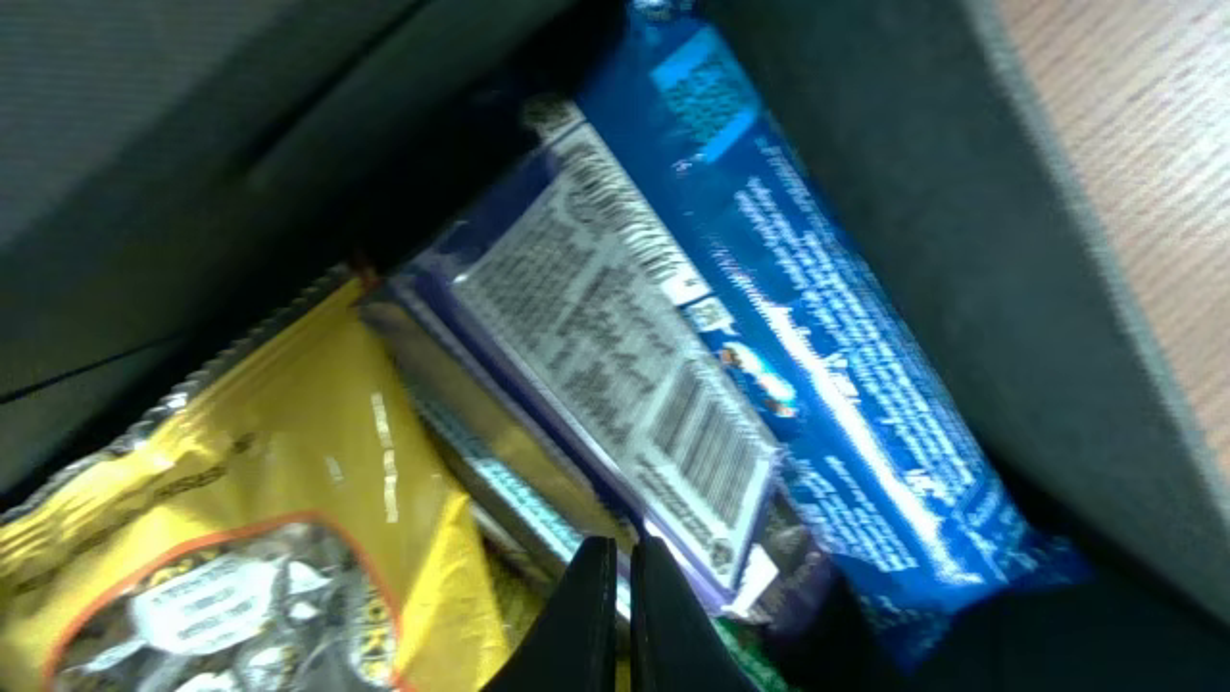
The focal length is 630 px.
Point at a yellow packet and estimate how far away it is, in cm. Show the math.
Pixel: (245, 556)
Edge pixels: (50, 486), (453, 485)
Span in the image = √((453 − 50)² + (486 − 485)²) = 403 px
True span ≈ 6.9 cm
Distance from the camera = focal length × true span ÷ span in the image = 630 × 6.9 ÷ 403 = 10.8 cm
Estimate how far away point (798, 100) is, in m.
0.113
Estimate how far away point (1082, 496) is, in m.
0.136
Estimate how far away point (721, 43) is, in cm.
10.8
